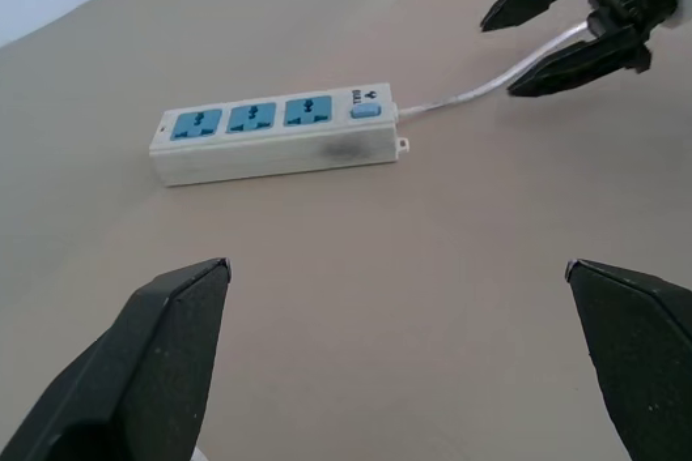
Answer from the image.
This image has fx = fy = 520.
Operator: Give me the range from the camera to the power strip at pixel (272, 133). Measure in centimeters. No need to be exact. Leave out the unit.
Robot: 35
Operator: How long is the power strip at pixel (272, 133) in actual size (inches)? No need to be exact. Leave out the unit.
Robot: 7
